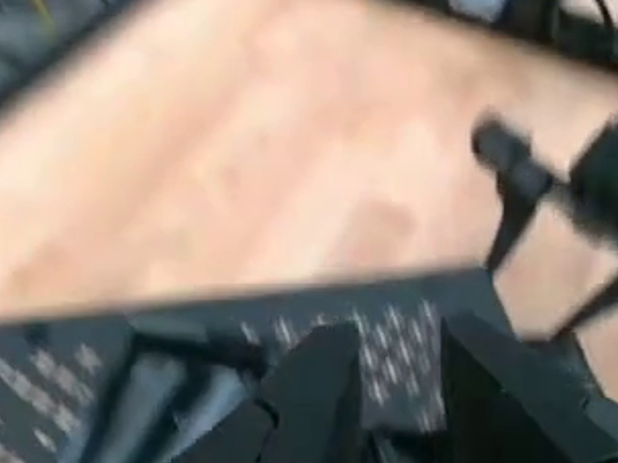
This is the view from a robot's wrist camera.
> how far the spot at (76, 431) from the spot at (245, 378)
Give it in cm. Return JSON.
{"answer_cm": 6.5}
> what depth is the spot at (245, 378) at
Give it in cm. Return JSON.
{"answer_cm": 24.2}
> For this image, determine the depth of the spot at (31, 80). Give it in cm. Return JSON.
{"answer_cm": 57.9}
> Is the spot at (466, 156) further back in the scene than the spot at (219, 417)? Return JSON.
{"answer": true}
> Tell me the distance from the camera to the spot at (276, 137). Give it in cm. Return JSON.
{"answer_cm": 56.8}
